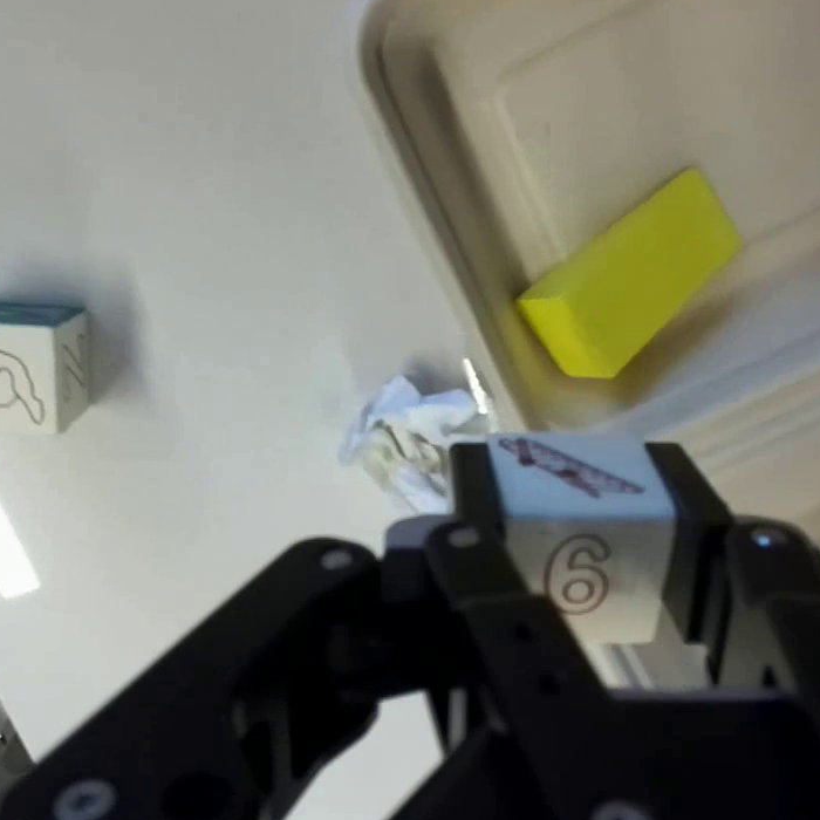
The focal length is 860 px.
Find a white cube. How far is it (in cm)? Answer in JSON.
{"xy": [18, 381], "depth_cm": 22.6}
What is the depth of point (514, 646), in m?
0.096
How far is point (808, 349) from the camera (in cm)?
24.2
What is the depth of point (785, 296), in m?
0.255
